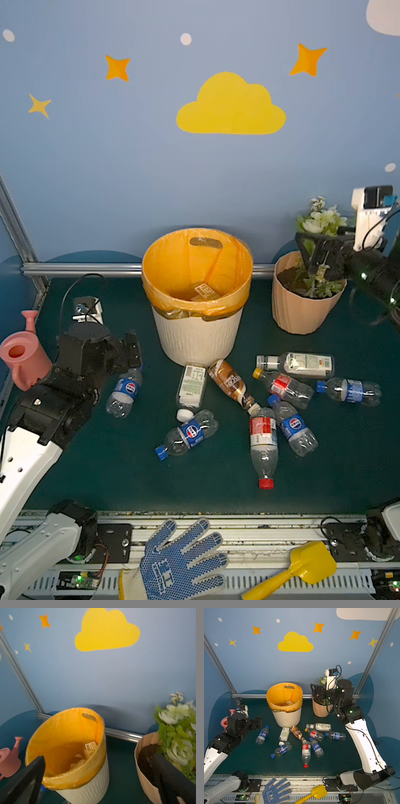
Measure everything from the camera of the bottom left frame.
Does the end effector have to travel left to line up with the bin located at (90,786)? Yes.
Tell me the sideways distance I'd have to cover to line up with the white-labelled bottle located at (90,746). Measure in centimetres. Left 1.7 cm.
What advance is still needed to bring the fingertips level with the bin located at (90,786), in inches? 5.0 in.
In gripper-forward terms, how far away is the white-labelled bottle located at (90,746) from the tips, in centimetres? 29.4 cm.
